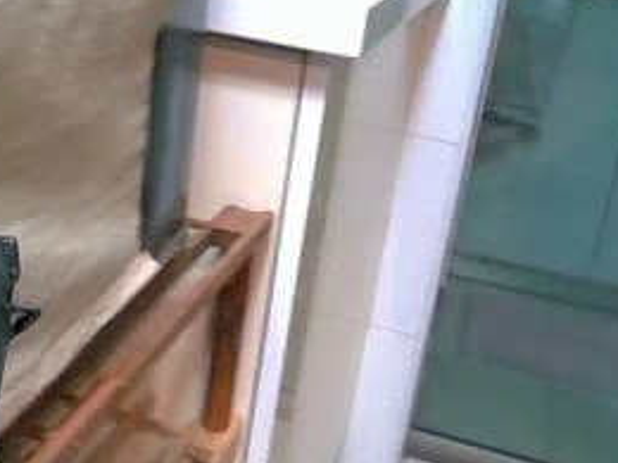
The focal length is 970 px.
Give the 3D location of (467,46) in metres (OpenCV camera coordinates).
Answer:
(0.173, -0.206, 1.054)

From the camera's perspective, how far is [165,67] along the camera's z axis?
1.577 feet

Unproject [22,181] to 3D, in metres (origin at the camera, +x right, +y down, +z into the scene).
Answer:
(-0.107, -0.019, 0.353)

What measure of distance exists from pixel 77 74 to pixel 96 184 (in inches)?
2.55

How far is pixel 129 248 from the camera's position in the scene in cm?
48.2

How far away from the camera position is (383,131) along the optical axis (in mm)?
955

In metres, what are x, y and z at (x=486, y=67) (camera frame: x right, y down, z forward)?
(0.198, -0.186, 1.079)

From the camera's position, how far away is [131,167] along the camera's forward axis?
46.3 cm

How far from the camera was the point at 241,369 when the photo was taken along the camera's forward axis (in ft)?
2.448

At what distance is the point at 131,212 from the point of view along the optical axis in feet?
1.564

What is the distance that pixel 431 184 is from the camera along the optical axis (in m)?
1.107

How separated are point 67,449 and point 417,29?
683 millimetres

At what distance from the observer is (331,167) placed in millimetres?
760

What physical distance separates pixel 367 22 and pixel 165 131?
0.210 meters

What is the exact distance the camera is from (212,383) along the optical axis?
2.416 feet
